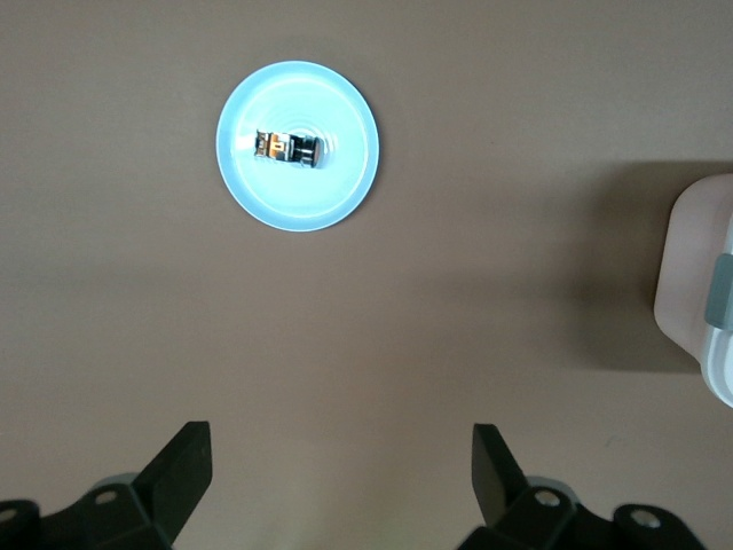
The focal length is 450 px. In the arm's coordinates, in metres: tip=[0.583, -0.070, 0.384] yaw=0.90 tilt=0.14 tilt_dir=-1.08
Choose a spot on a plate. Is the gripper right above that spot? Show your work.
Plate: at (299, 97)
Where the gripper would land: (379, 262)
Offset right in the image ≈ -0.087 m
Offset up in the image ≈ 0.190 m
Image right, in the arm's axes = (cos(yaw), sin(yaw)) = (cos(0.90), sin(0.90)) = (0.622, 0.783)
Image up, in the arm's axes = (-sin(yaw), cos(yaw)) = (-0.783, 0.622)
Move = offset right * image right + offset up * image up = -0.087 * (0.622, 0.783) + 0.190 * (-0.783, 0.622) = (-0.203, 0.050) m
Goal = tip + move = (0.583, -0.070) + (-0.203, 0.050) = (0.380, -0.020) m
Length of the move = sqrt((-0.203)^2 + 0.050^2) = 0.209 m
Lined up (within 0.02 m)? 0.209 >= 0.02, so no
